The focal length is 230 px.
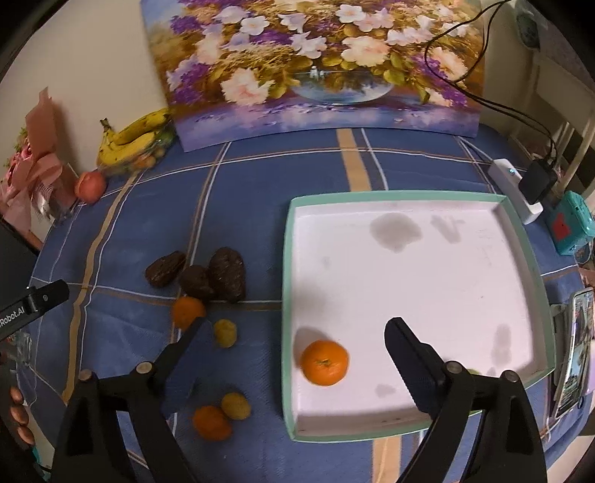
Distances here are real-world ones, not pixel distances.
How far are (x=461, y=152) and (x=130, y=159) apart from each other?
634 mm

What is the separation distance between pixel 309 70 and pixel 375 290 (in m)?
0.336

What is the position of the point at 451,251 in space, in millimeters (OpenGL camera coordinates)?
(172, -8, -215)

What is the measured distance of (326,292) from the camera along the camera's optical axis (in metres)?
0.214

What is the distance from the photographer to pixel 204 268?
22.5 cm

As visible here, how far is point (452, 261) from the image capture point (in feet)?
0.686

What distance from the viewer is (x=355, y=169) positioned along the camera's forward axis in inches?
11.56

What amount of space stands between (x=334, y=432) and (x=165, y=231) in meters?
0.313

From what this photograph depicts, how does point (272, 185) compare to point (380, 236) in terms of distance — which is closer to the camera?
point (380, 236)

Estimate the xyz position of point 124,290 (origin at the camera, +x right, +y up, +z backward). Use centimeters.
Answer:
(-23.5, -6.2, -24.4)

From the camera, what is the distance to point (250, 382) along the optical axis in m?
0.177

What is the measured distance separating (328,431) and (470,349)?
154mm

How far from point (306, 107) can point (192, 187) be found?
22.6cm

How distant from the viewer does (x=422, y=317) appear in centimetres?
18.6

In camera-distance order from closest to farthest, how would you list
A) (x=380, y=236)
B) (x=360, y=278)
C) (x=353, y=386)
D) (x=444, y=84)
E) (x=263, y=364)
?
(x=353, y=386)
(x=263, y=364)
(x=360, y=278)
(x=380, y=236)
(x=444, y=84)

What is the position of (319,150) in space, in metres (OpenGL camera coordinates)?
(0.034, 0.139, -0.331)

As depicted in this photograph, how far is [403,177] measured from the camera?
0.279m

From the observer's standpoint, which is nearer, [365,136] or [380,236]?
[380,236]

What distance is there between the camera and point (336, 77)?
0.300 metres

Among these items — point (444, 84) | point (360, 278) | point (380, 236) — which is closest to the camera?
point (360, 278)

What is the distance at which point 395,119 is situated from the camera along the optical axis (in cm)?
34.0

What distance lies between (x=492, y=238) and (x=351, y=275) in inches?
7.77

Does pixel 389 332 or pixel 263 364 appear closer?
pixel 389 332
